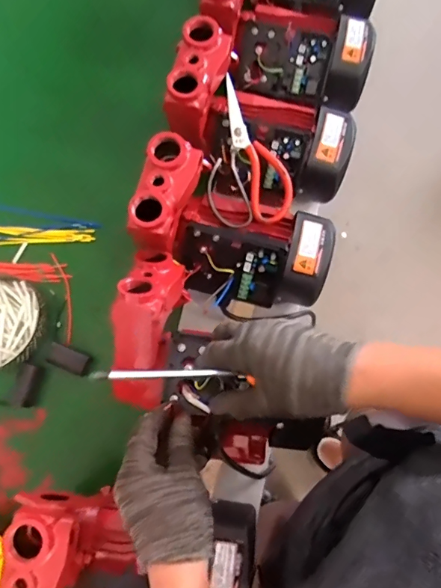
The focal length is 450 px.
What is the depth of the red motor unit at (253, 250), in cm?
56.3
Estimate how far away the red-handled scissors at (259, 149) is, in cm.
57.0
